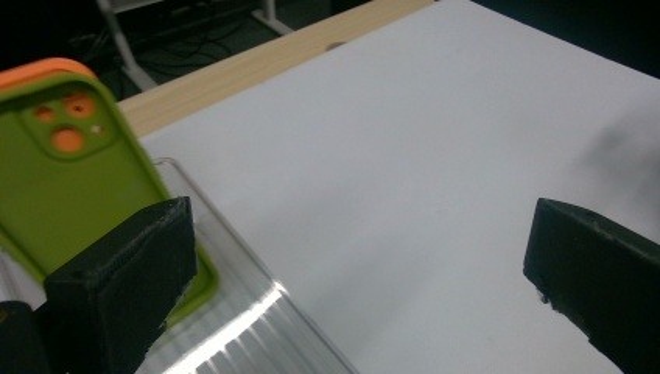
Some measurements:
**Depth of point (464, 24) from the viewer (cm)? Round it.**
The estimated depth of point (464, 24) from the camera is 51 centimeters.

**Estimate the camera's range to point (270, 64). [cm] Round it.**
The range from the camera to point (270, 64) is 45 centimeters.

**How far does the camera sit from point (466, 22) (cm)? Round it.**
The distance between the lens and point (466, 22) is 51 centimeters.

